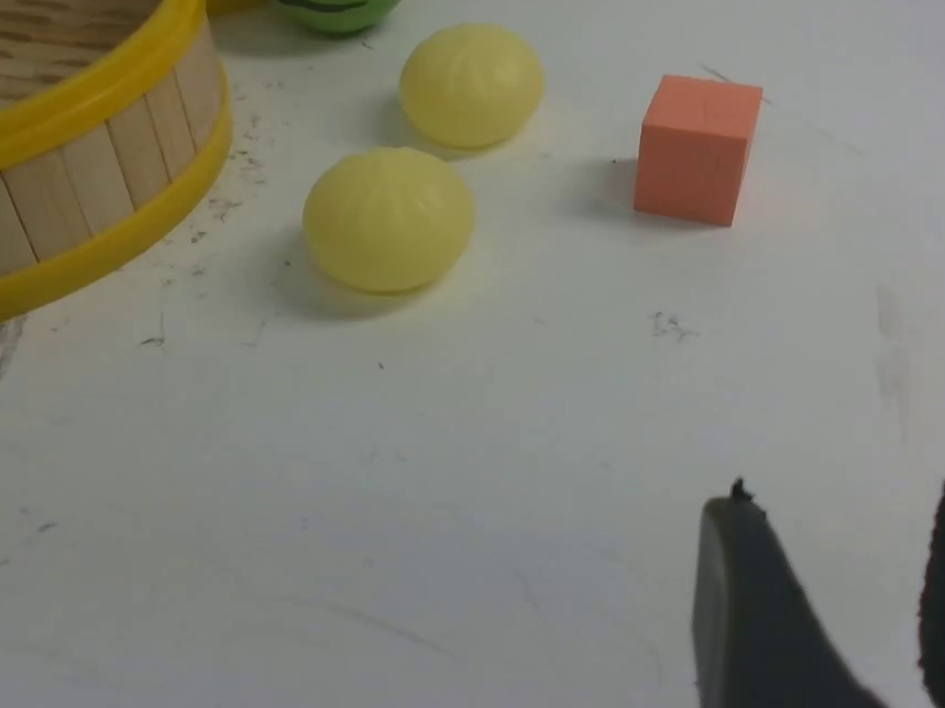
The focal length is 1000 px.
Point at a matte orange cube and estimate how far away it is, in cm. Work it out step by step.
Position in the image: (699, 123)
Edge pixels: (684, 218), (707, 80)
Size in pixels = √((707 - 684)² + (218 - 80)²) = 140 px
Actual size ≈ 4.7 cm
Distance from the camera = focal length · actual size / size in pixels = 1000 · 4.7 / 140 = 33.6 cm
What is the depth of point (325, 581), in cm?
24.6
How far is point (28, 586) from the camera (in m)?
0.249
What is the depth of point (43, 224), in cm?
31.2
